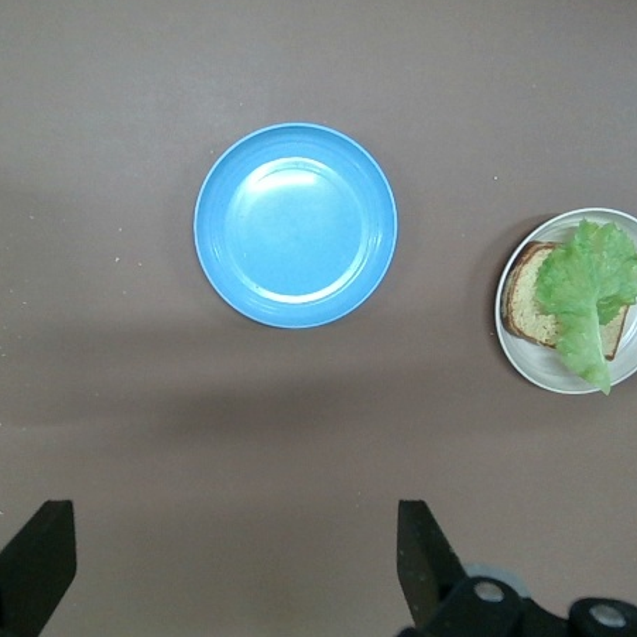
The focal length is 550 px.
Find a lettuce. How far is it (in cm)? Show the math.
Pixel: (593, 276)
Edges: (564, 361), (611, 223)
Span in pixels = sqrt((611 - 564)**2 + (361 - 223)**2) = 146 px
True span ~ 14.9 cm
Depth = focal length * true span / span in pixels = 550 * 14.9 / 146 = 56.1 cm
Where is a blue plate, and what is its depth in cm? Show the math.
Pixel: (294, 221)
Edges: (295, 123), (295, 326)
Span in pixels = 326 - 123 = 203 px
True span ~ 19.9 cm
Depth = focal length * true span / span in pixels = 550 * 19.9 / 203 = 53.9 cm
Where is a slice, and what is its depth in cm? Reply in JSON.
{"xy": [527, 322], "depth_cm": 57.1}
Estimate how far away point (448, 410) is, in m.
0.61
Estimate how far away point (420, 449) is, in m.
0.61
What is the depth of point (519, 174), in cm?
56.9
